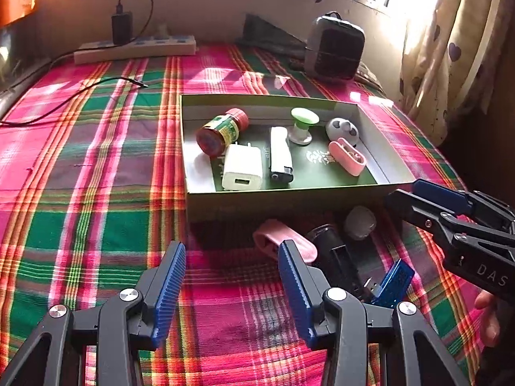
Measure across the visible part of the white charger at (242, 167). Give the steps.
Actual size ≈ 3.3 cm
Endpoints: (223, 166), (262, 168)
Size in the image = √((262 - 223)² + (168 - 166)²) = 39 px
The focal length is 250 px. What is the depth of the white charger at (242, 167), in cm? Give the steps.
Depth = focal length · actual size / size in the image = 250 · 3.3 / 39 = 21.2 cm
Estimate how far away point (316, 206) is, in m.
0.204
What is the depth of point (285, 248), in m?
0.109
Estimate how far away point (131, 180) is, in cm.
21.2
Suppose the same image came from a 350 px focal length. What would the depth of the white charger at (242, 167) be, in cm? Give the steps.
Depth = focal length · actual size / size in the image = 350 · 3.3 / 39 = 29.6 cm
